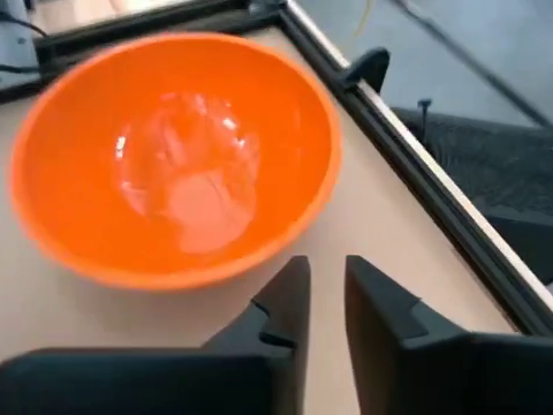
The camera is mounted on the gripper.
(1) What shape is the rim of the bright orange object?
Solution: Its rim is round.
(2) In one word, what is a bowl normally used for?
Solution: Holding
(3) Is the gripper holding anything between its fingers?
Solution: No, the gripper's fingers are apart with nothing held between them.
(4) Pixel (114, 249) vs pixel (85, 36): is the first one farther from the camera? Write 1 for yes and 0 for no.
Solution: 0
